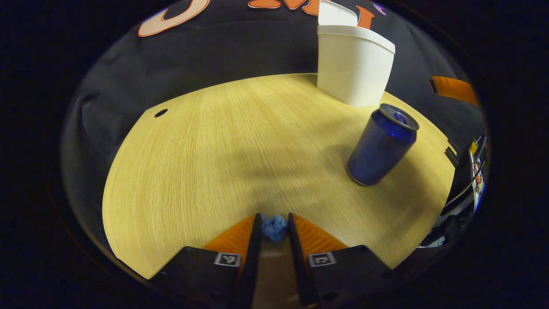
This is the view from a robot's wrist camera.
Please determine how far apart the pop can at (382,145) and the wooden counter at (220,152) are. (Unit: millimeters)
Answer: It's about 227 mm.
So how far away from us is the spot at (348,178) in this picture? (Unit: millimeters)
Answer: 182 mm from the camera.
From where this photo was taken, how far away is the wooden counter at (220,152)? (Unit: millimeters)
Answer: Maybe 221 mm.
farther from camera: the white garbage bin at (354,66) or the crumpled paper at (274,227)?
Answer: I'd go with the white garbage bin.
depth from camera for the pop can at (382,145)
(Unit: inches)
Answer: 4.7 in or so.
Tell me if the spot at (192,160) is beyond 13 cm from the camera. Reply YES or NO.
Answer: YES
